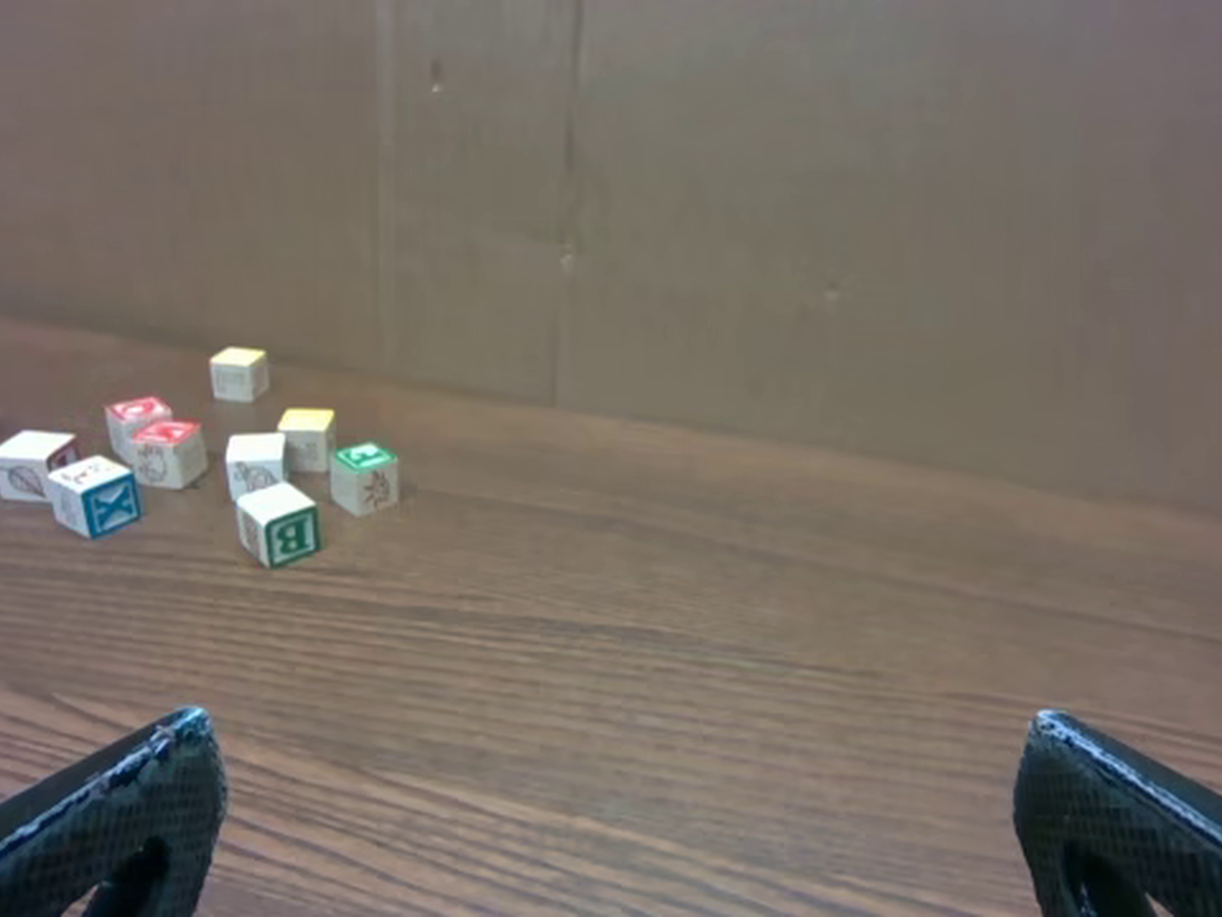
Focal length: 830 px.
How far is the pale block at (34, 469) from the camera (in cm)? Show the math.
Real size ≈ 3.9 cm
Edge pixels: (34, 431), (34, 500)
Size in pixels = 500 - 431 = 69 px
Depth = focal length * real size / size in pixels = 830 * 3.9 / 69 = 46.9 cm
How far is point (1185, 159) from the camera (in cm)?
49.4
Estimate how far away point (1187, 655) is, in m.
0.424
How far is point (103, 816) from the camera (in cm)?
7.3
